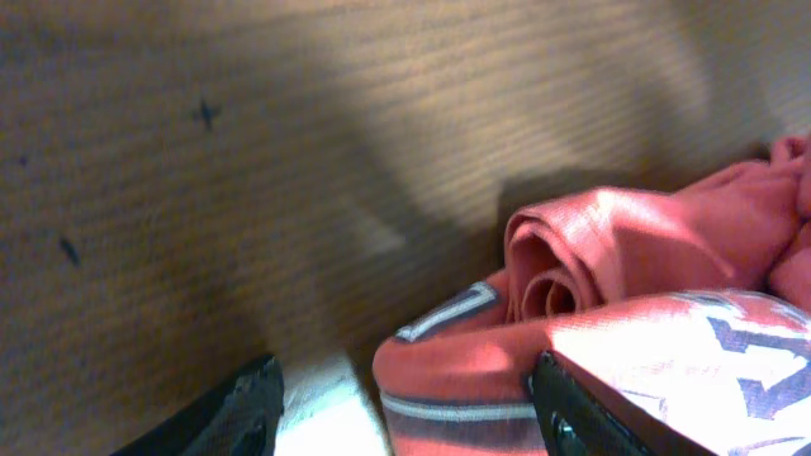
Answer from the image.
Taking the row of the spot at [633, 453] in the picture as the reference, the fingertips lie above it.
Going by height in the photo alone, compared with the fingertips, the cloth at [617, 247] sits higher.
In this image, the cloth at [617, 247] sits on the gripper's right.
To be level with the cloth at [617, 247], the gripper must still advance 26 mm.
